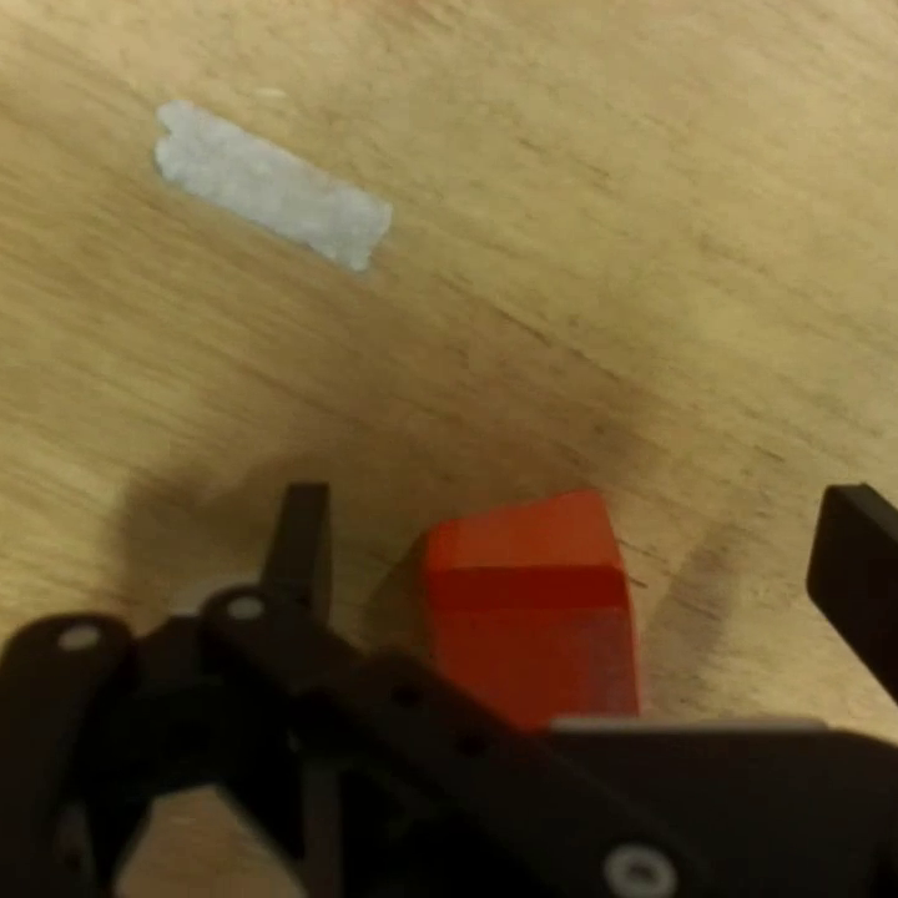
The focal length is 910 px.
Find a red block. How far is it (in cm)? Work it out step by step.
Pixel: (534, 642)
Edge pixels: (426, 632), (629, 599)
Apparent size = √((629 - 426)² + (632 - 599)²) = 206 px
Actual size ≈ 3.3 cm
Distance = focal length · actual size / apparent size = 910 · 3.3 / 206 = 14.6 cm
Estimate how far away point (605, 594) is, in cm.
14.4
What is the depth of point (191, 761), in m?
0.114
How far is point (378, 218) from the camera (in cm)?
16.1
